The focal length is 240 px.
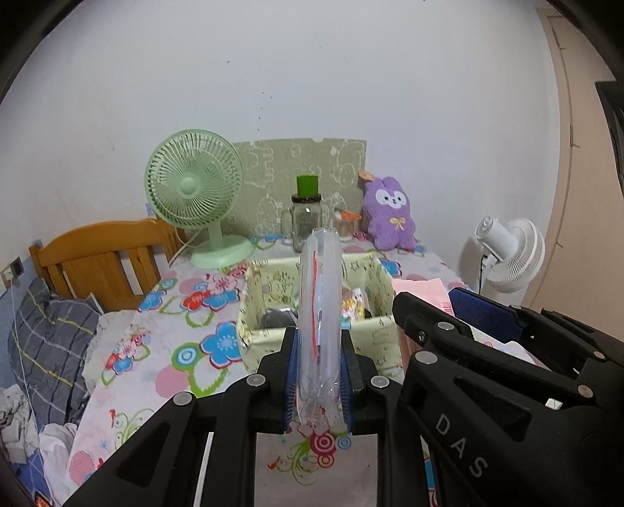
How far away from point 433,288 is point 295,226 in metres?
0.460

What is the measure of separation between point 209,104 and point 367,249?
59.7cm

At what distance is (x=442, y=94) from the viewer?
524 mm

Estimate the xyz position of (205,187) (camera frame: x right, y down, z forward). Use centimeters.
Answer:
(-20.9, -16.3, 40.8)

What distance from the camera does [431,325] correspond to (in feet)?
0.305

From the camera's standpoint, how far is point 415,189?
68.6 cm

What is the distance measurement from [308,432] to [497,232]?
767 millimetres

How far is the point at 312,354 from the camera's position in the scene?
9.0 centimetres

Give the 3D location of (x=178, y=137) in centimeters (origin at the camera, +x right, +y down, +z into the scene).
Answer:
(-26.1, -25.8, 35.0)

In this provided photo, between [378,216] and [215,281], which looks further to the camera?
[378,216]

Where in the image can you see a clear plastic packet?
(320, 312)

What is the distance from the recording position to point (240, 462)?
4.1 cm

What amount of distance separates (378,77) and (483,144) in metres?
0.456

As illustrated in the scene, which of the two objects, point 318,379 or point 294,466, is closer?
point 318,379

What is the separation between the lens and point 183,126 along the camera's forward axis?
0.506m

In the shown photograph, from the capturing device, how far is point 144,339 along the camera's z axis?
317mm

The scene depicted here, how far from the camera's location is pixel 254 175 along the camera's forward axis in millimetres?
619

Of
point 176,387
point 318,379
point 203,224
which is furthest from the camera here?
point 203,224
